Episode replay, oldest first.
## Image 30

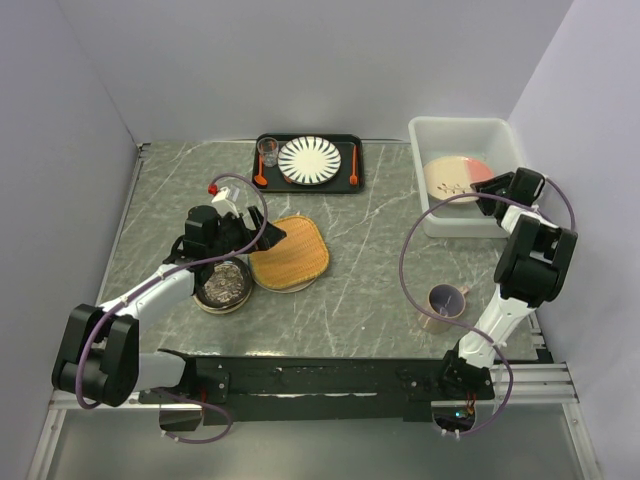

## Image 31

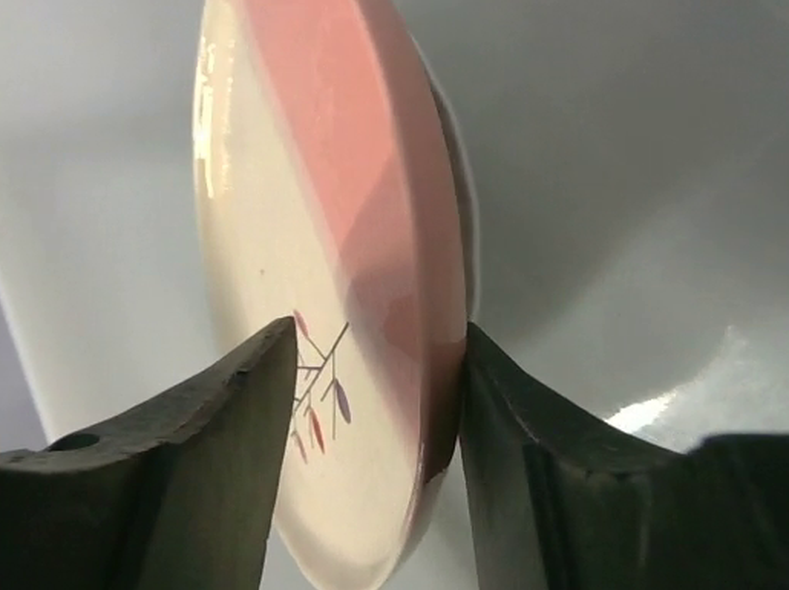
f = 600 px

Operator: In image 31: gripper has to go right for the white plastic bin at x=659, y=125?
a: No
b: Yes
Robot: b
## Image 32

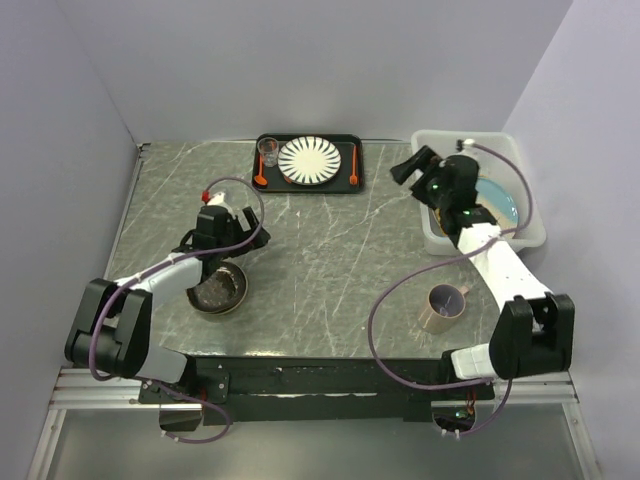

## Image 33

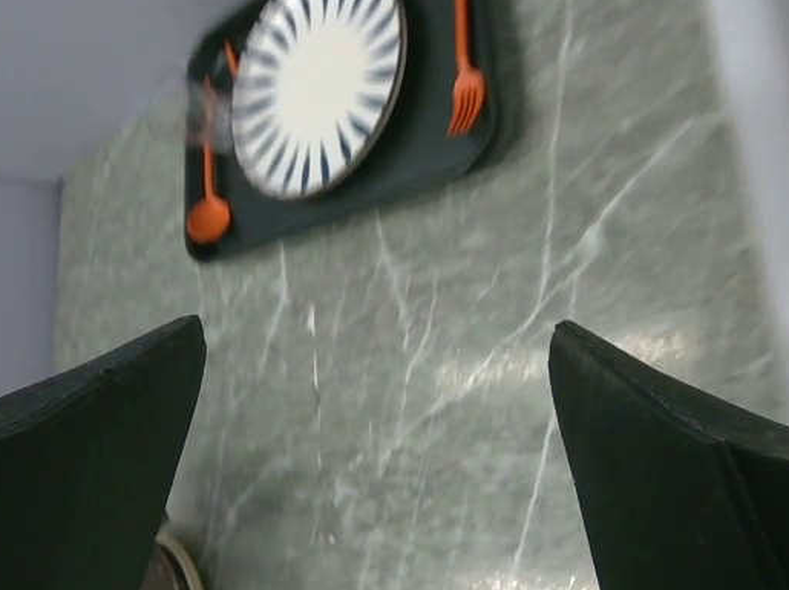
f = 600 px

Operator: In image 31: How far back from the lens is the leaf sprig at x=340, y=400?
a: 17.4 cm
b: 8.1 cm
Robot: a
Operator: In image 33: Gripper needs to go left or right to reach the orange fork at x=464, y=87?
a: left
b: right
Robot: b
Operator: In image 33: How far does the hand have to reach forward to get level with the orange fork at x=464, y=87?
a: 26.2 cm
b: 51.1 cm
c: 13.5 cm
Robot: a
